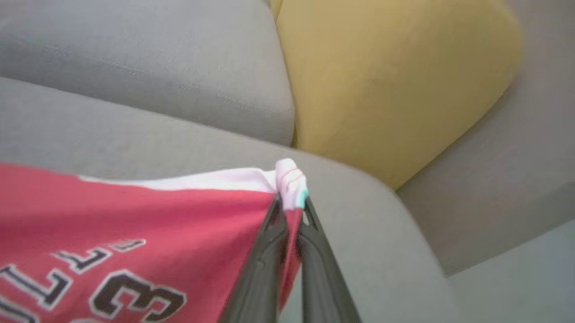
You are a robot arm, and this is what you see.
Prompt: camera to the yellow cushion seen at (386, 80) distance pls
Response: 37.8 centimetres.

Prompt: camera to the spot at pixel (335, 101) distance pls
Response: 45.3 centimetres.

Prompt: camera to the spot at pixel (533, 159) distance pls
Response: 38.7 centimetres.

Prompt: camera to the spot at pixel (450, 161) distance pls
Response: 52.2 centimetres.

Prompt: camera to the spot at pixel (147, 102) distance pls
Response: 40.0 centimetres.

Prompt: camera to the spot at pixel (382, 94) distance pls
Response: 39.3 centimetres.

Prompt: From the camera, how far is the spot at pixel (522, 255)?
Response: 54.7 centimetres.

